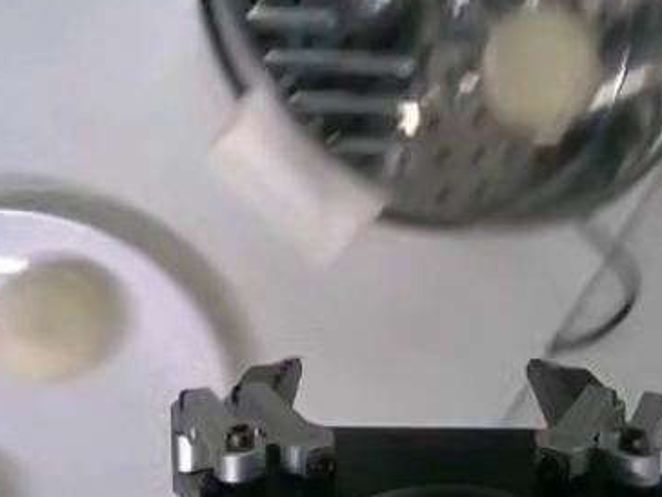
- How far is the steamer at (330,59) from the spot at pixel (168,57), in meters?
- It comes to 0.174 m.
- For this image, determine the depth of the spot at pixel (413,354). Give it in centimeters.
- About 51.4 cm from the camera.
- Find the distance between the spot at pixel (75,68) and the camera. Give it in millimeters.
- About 444 mm.
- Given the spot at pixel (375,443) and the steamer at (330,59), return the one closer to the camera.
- It looks like the spot at pixel (375,443) is nearer.
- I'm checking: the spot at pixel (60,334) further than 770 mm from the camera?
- no
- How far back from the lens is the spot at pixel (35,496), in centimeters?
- 44.4 cm from the camera.
